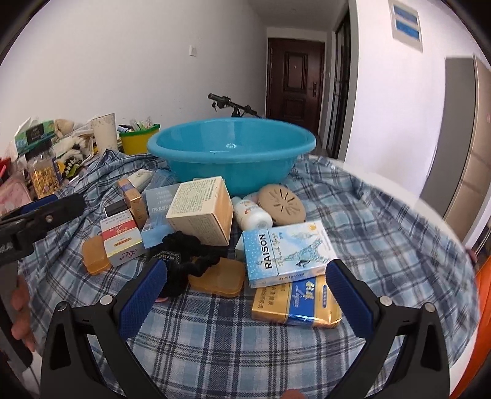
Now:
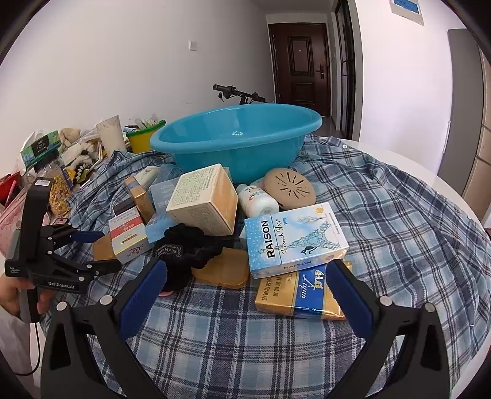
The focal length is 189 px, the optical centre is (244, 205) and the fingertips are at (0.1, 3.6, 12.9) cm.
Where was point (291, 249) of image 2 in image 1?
[286, 262]
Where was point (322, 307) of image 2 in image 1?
[314, 315]
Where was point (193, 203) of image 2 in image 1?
[195, 213]
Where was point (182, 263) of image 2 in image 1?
[181, 270]
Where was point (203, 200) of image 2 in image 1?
[205, 210]
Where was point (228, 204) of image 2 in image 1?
[226, 216]
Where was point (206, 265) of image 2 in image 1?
[204, 273]
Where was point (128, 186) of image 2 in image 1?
[122, 188]
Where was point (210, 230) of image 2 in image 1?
[206, 240]
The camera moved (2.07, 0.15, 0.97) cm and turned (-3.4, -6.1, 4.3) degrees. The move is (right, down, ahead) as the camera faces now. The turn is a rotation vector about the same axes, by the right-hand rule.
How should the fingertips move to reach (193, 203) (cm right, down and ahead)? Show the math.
Same point in image 1: (195, 213)
Lens distortion: small
With the camera's turn undone = (195, 213) rotated by (3.4, 6.1, -4.3) degrees = (216, 205)
Shift in x = 216 - 193 = 23 px
Pixels from centre = 216 - 244 = -28 px
Depth = (focal length × move right - pixels from centre × move ahead) / shift = (189 × 2.07 - (-28) × 0.97) / 23 = (391.23 - (-27.16)) / 23 = 418.39 / 23 = 18.2 cm
Right of the camera ≈ -5.1 cm
Down from the camera ≈ -0.1 cm
From the fingertips = (right, down, depth) - fingertips = (-5.1, -0.1, 18.2) - (0.1, 3.6, 12.9) = (-5.2, -3.7, 5.3) cm
Between the fingers? no
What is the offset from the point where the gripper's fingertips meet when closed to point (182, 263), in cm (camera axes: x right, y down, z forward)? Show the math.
Same point in image 1: (181, 270)
Lens distortion: small
With the camera's turn undone = (181, 270) rotated by (3.4, 6.1, -4.3) degrees = (208, 260)
Shift in x = 208 - 182 = 26 px
Pixels from centre = 208 - 244 = -36 px
Depth = (focal length × move right - pixels from centre × move ahead) / shift = (189 × 2.07 - (-36) × 0.97) / 26 = (391.23 - (-34.92)) / 26 = 426.15 / 26 = 16.4 cm
Right of the camera ≈ -5.8 cm
Down from the camera ≈ 5.4 cm
From the fingertips = (right, down, depth) - fingertips = (-5.8, 5.4, 16.4) - (0.1, 3.6, 12.9) = (-5.9, 1.8, 3.5) cm
Between the fingers? no
